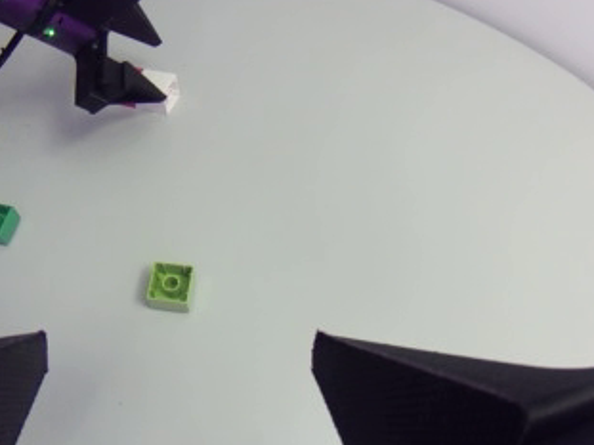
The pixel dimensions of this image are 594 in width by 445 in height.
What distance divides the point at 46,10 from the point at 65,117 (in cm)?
17.0

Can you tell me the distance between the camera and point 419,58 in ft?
1.71

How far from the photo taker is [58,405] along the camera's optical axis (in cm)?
26.6

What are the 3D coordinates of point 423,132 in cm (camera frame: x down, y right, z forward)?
(-9.4, 13.8, 44.8)

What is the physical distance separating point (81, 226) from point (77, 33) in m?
0.17

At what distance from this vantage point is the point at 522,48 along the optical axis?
58.2cm

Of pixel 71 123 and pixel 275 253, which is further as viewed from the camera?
pixel 71 123

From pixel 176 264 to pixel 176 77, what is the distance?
0.21 m

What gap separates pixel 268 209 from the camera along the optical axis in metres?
0.38

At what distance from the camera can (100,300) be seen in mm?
314

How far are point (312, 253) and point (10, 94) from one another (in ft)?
1.33

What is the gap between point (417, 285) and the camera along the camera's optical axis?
1.161 feet

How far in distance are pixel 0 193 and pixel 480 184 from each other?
483 mm

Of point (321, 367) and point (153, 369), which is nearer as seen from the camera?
point (321, 367)

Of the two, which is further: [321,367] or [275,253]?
[275,253]

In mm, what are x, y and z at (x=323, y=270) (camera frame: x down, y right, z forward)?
(38, 22, 352)

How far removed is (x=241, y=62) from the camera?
481mm

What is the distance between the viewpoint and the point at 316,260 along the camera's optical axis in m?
0.35

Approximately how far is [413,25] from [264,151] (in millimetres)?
332

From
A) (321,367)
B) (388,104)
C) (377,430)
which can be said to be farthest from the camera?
(388,104)

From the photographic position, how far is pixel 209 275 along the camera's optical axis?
0.34 metres

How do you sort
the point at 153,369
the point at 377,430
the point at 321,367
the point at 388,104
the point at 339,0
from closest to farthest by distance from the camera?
the point at 377,430, the point at 321,367, the point at 153,369, the point at 388,104, the point at 339,0

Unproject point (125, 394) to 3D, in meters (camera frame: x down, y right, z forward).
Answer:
(0.126, -0.120, 0.280)
